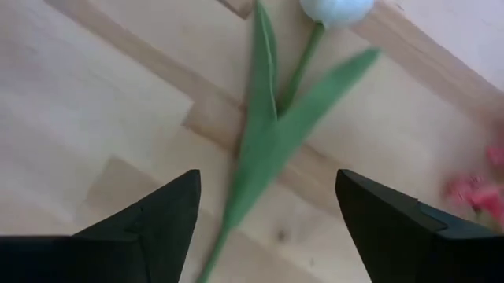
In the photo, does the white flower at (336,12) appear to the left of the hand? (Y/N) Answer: N
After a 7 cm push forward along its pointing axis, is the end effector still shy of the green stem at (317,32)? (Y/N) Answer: N
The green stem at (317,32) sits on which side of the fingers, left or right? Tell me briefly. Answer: The green stem at (317,32) lies to the gripper's right.
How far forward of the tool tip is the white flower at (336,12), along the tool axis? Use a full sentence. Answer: The approach-axis offset between the TCP and the white flower at (336,12) is 1.7 cm.
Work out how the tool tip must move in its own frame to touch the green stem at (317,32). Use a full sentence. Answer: It's 2.1 cm to the right, 6.0 cm up and 3.4 cm forward.
